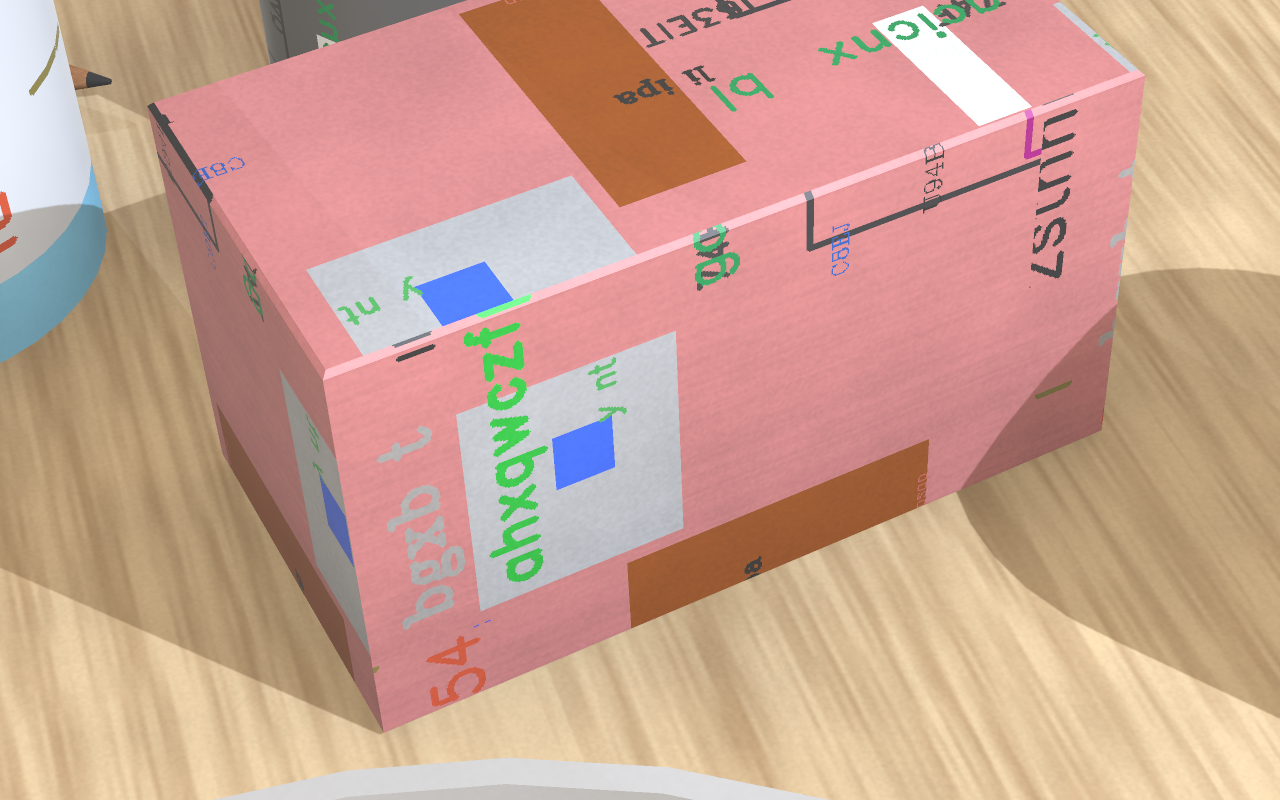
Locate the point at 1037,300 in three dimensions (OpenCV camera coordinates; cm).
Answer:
(5.7, -1.4, 36.3)

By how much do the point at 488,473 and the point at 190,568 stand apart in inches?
2.73

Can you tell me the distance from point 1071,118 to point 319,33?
0.435 feet

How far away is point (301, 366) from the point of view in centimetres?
31.4

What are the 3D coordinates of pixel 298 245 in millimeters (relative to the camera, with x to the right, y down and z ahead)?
(-44, -20, 323)

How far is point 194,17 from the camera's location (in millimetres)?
482

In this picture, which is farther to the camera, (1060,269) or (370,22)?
(370,22)

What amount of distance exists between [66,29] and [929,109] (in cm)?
20.8

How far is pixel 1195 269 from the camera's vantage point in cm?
41.8

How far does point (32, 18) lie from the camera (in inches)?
15.39

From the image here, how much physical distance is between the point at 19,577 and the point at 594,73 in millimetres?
117

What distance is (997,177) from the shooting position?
0.342m

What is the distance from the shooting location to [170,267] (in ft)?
1.406

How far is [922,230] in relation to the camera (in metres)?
0.341

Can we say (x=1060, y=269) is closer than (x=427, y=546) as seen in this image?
No

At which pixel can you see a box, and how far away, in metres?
(638,299), 0.323 metres

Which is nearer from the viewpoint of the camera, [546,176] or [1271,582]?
[546,176]

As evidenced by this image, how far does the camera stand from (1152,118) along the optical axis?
1.469 feet
